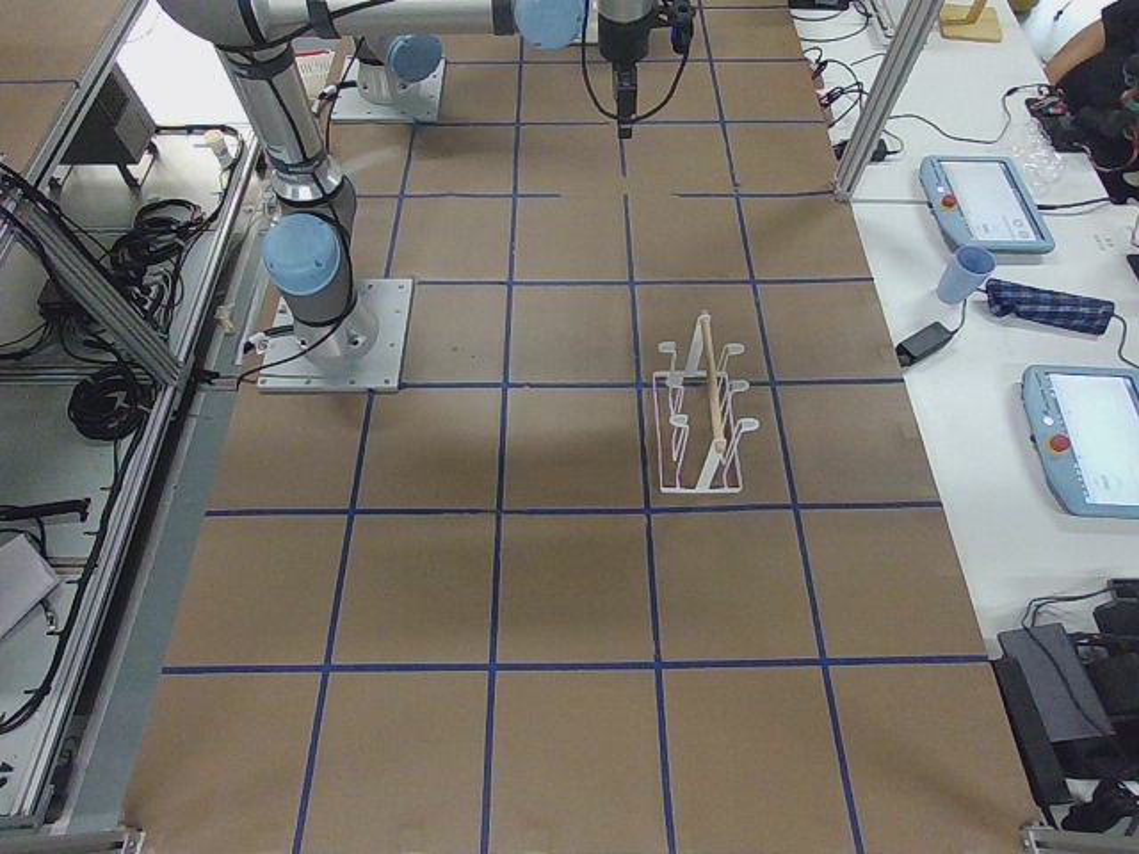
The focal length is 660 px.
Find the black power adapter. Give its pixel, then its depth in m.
(910, 351), 1.284 m
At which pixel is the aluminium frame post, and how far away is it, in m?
(910, 36), 1.104 m
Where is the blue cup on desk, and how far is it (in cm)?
(970, 265), 130.9 cm
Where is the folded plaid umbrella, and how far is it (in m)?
(1009, 299), 1.326 m
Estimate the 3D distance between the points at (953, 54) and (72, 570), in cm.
270.6
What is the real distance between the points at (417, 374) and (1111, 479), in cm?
123.0
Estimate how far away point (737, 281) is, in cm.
130.0
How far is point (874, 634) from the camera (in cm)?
96.0
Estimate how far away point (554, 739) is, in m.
0.901
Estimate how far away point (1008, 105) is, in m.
1.692
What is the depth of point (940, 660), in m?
0.944
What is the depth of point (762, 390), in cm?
117.2
